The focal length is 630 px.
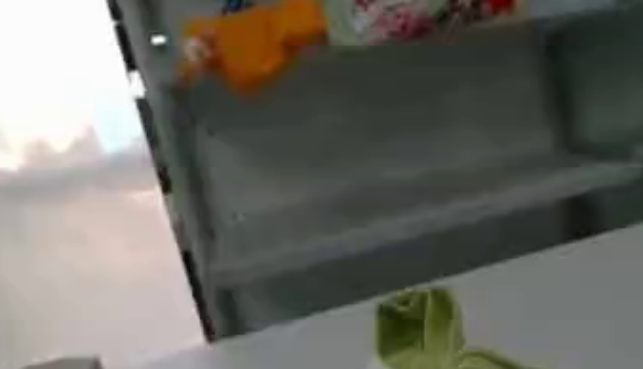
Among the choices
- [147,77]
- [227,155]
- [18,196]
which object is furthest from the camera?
[18,196]

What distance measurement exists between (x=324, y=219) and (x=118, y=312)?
70.0cm

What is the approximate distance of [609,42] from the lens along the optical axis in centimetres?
151.6

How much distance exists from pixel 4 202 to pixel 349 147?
850mm

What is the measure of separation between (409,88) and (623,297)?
1080 mm

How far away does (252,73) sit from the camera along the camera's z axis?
1.101m

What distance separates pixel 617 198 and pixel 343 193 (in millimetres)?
718

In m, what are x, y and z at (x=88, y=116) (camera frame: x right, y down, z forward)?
(-0.548, -0.156, 1.649)

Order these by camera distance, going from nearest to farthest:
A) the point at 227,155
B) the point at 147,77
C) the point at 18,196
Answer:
the point at 147,77 → the point at 227,155 → the point at 18,196

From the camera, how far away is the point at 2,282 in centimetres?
169.9

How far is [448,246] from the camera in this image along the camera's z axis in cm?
154.1

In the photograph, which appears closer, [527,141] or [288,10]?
[288,10]

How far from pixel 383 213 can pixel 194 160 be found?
1.526 feet

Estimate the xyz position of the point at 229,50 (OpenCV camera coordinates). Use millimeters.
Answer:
(-145, -218, 1102)

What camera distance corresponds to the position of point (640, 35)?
1533 millimetres

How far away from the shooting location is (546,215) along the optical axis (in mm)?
1568

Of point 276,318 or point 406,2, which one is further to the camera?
point 276,318

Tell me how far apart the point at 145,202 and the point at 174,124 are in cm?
29.6

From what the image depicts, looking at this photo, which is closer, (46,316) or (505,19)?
(505,19)

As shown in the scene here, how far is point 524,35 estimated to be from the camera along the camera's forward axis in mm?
1553

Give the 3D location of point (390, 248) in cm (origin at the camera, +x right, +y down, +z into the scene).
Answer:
(17.1, 15.4, 151.8)

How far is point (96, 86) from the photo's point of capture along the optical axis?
164.2cm

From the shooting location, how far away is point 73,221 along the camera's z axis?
5.521 ft
